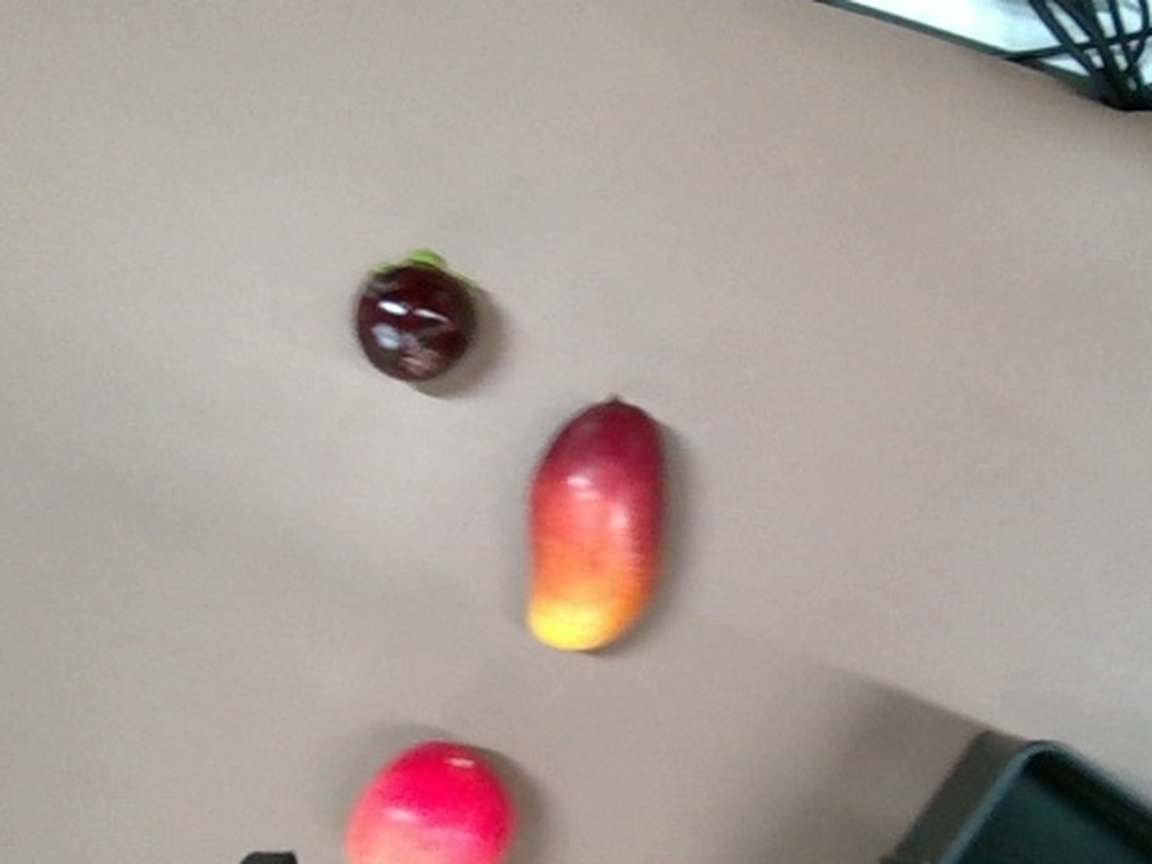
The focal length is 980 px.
> Counting items across the picture from one side, which side, right or left, should you count from for the dark fruit at column 419, row 323 to be counted before the mango?
left
> Turn this photo 90° to the right: does the dark fruit at column 419, row 323 end up above or below the mango?
above
